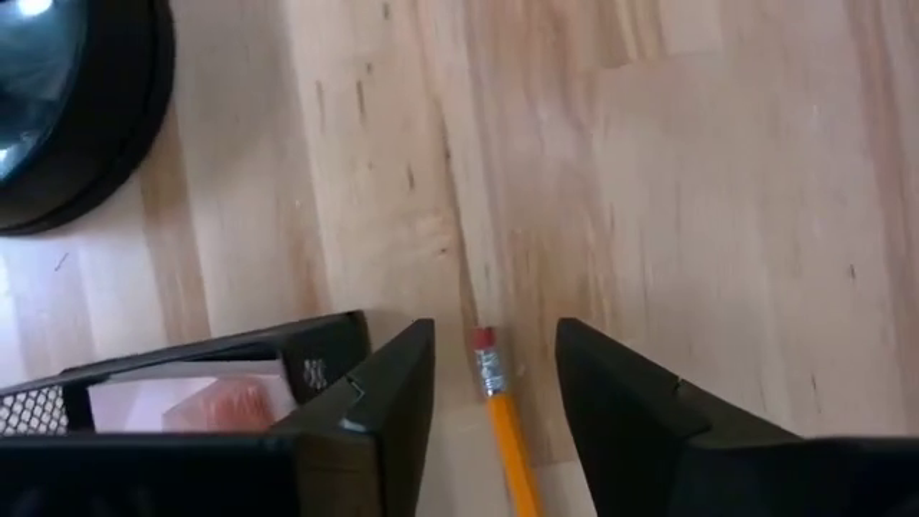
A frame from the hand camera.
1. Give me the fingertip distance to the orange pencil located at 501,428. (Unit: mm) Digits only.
41
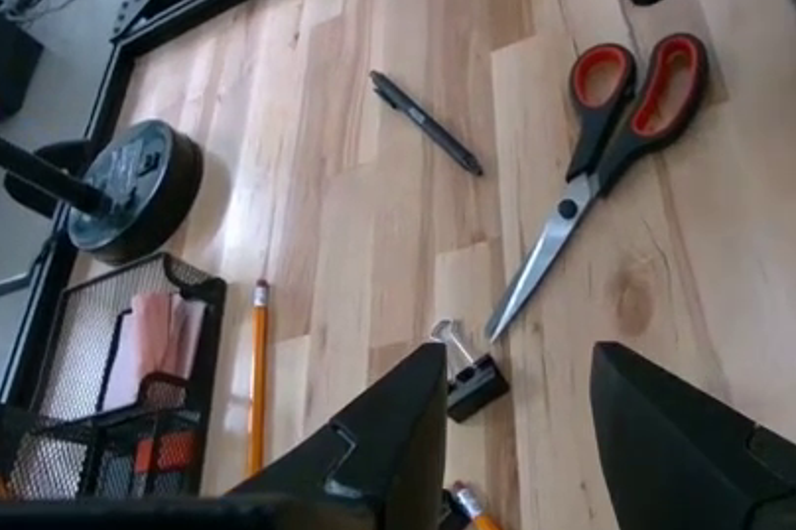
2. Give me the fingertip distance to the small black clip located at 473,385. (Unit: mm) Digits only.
212
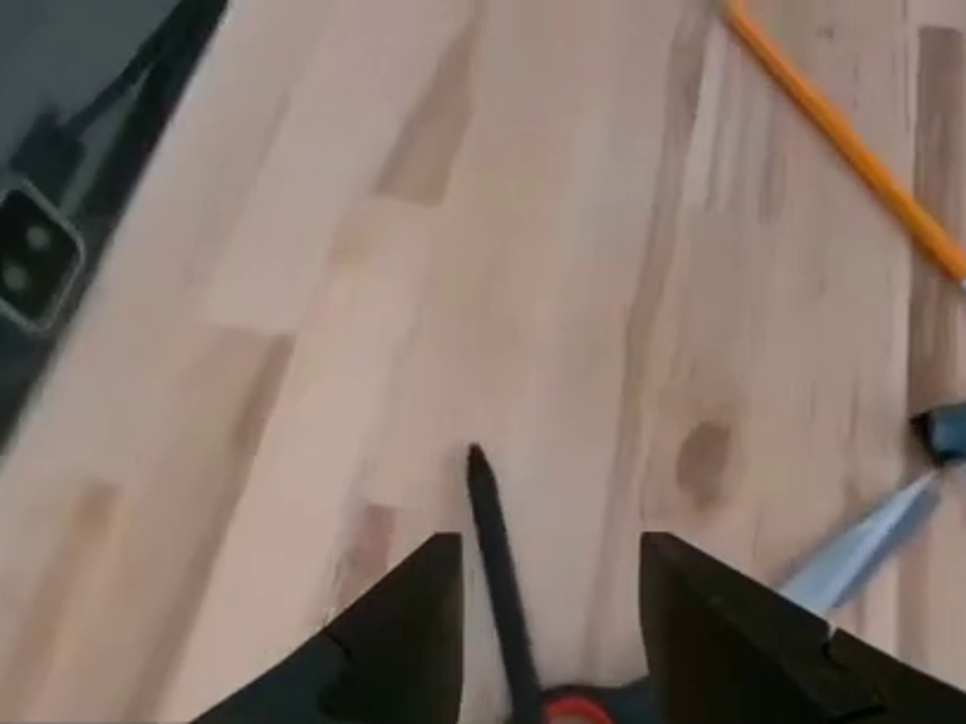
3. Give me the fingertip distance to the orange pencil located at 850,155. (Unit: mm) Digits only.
266
